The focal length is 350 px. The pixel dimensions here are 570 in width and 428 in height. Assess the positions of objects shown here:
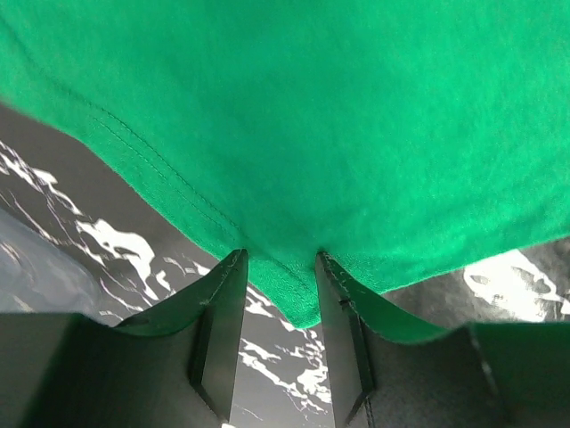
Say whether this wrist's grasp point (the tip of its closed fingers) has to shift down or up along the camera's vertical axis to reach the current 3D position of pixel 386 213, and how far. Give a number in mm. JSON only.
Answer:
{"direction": "up", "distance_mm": 21}

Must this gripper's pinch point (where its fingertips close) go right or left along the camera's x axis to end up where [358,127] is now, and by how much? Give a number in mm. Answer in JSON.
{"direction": "right", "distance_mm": 26}

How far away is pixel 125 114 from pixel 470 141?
12.0 centimetres

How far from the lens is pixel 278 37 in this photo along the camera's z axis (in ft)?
0.33

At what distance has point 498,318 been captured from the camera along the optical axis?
15.4 cm

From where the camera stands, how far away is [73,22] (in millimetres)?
108

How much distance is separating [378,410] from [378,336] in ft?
0.05

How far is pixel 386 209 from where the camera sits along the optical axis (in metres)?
0.13

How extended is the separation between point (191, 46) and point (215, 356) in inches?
3.53

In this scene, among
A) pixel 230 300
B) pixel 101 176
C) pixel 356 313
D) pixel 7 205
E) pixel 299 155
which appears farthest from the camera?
pixel 7 205

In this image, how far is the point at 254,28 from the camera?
0.10 metres

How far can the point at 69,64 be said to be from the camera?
0.12 meters

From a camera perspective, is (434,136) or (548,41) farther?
(434,136)

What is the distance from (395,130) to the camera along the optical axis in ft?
0.37

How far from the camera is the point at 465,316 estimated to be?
0.16m

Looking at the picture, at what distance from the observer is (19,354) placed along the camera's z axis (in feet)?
0.10

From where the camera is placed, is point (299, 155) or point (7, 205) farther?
point (7, 205)

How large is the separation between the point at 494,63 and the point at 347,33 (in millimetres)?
42

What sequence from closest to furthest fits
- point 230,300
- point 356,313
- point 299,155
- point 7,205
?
1. point 356,313
2. point 230,300
3. point 299,155
4. point 7,205

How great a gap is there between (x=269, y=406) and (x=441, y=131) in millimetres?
236

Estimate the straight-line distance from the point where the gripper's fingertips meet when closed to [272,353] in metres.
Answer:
0.09

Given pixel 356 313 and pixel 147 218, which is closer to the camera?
pixel 356 313

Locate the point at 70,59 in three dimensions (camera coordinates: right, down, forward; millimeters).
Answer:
(-73, -54, 117)

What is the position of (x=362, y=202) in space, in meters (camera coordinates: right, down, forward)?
(0.029, -0.005, 0.132)

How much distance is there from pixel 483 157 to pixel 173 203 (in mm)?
118

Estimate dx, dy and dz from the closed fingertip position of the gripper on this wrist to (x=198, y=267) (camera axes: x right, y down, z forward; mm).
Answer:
(-42, 5, 24)

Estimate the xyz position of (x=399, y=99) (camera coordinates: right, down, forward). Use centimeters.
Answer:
(3.5, -3.6, 10.7)
